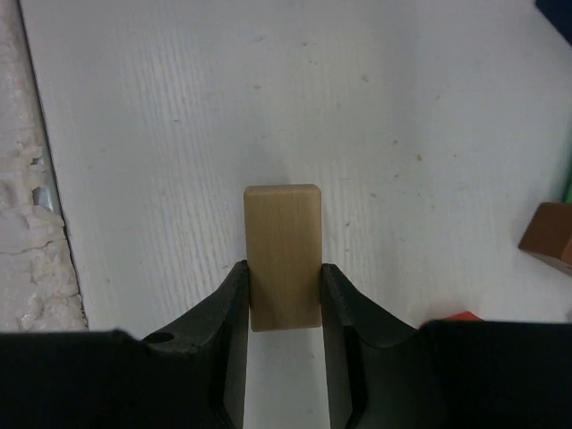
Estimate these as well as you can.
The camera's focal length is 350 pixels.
Which is further off, the surface at column 218, row 399 or the surface at column 303, row 188?
Answer: The surface at column 303, row 188.
Estimate the camera's range to the surface at column 434, row 242. (Unit: inches)
Answer: 7.5 inches.
Let me know the depth of the surface at column 342, row 55. (Unit: inches)
Answer: 7.1 inches.
Quick one: depth of the surface at column 335, row 131? (Unit: inches)
Answer: 7.2 inches.
